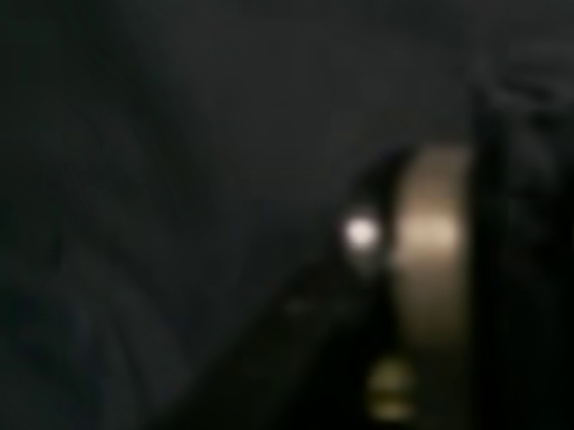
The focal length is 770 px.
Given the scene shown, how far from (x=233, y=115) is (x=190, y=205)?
2.1cm

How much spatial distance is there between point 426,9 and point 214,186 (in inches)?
2.26

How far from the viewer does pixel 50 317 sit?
0.184m

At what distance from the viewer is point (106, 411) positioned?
176 mm

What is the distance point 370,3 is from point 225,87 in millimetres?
35

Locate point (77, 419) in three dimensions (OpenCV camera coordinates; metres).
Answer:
(-0.041, 0.043, 0.176)

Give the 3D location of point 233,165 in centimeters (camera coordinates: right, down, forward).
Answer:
(-1.0, -1.0, 17.0)

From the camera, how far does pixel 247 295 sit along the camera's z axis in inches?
6.61

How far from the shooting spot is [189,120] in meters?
0.174

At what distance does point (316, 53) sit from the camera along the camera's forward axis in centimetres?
16.4

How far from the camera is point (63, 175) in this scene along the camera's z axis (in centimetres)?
18.4

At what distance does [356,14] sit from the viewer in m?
0.161

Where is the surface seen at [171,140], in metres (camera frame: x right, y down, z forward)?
(-0.022, -0.015, 0.176)

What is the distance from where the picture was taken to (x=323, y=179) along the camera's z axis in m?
0.162

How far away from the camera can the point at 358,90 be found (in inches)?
6.33

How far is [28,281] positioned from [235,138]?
2.18 inches

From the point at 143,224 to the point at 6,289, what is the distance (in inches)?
1.34
